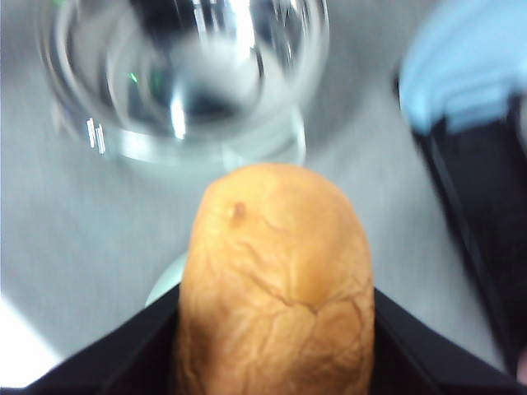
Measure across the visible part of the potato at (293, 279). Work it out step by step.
Actual span: about 4.7 cm
Edges: (182, 279), (372, 279)
Span in the image = 372 - 182 = 190 px
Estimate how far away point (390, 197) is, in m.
0.42
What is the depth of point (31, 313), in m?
0.39
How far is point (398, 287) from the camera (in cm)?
40.3
